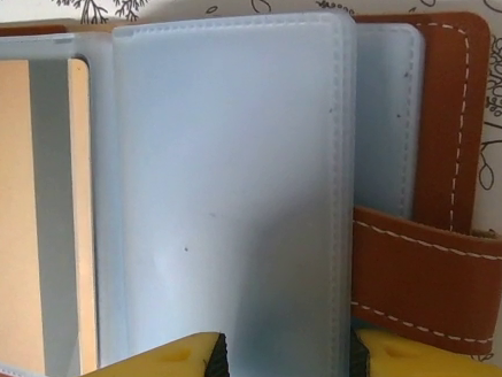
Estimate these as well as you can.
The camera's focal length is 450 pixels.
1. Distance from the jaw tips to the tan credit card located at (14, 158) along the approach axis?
0.040 meters forward.
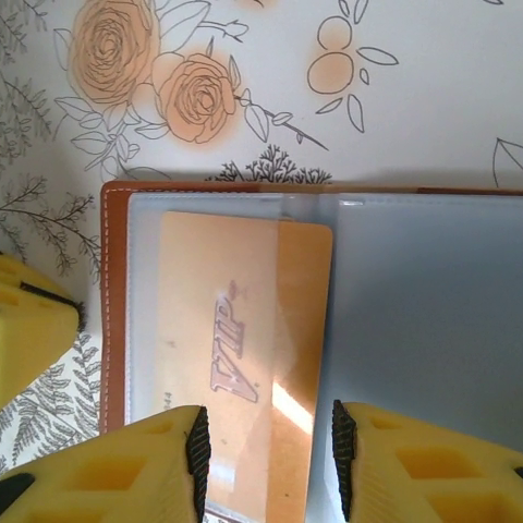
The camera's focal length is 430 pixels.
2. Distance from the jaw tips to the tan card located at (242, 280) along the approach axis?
0.035 meters forward.
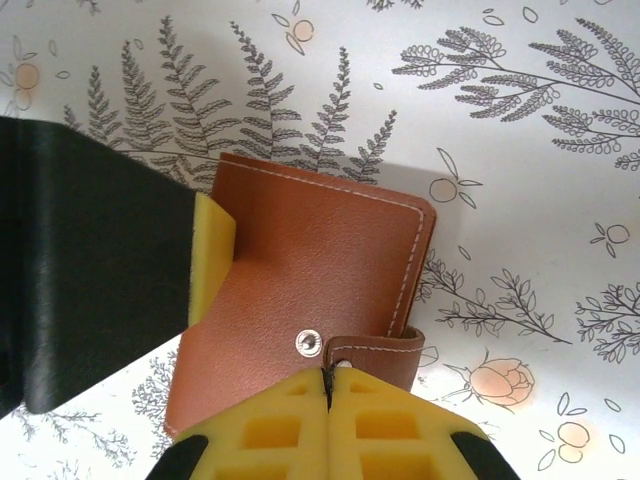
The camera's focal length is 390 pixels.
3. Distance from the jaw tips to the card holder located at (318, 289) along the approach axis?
0.036 meters forward.
